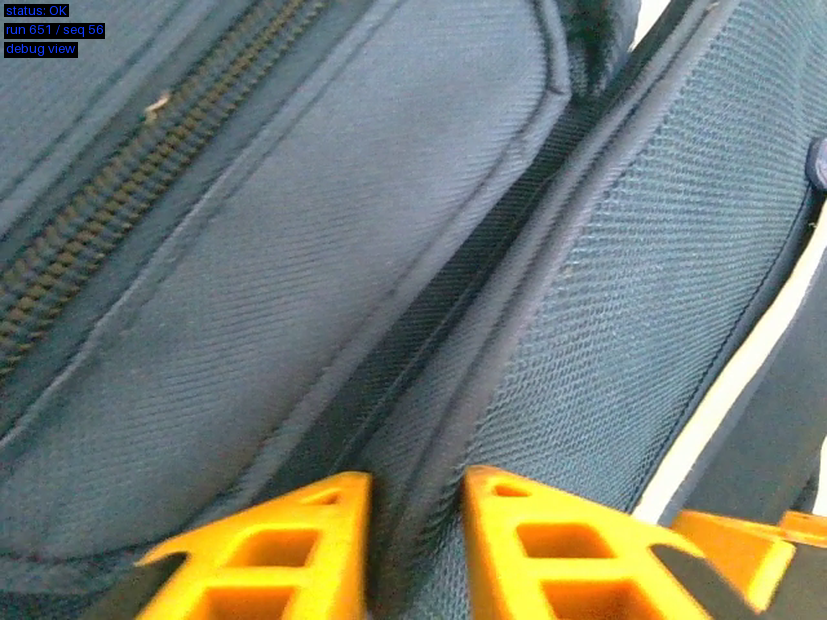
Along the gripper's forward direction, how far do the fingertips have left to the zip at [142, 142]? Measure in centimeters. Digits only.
0.9

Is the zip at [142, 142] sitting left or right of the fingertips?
left

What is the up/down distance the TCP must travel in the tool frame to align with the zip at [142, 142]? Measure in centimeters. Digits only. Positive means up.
6.1

